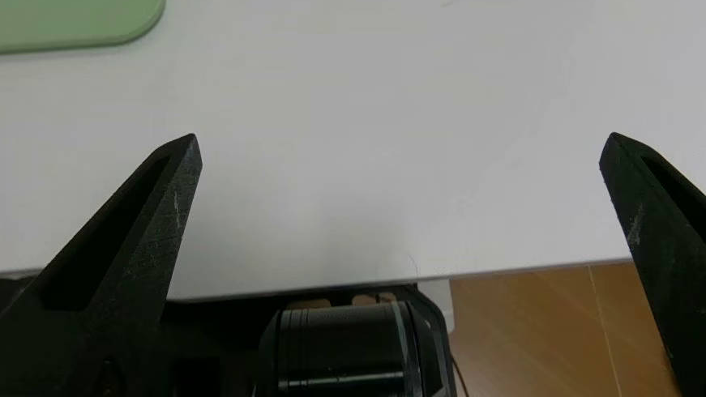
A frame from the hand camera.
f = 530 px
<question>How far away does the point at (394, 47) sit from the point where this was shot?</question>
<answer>34.8 cm.</answer>
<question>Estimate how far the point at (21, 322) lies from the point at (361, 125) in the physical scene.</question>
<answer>27.1 cm.</answer>
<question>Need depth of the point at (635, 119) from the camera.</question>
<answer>33.4 cm.</answer>
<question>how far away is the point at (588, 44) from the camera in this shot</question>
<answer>35.2 cm.</answer>
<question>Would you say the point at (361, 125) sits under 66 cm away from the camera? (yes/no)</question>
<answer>Yes.</answer>
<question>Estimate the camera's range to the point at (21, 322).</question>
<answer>7.1 cm.</answer>
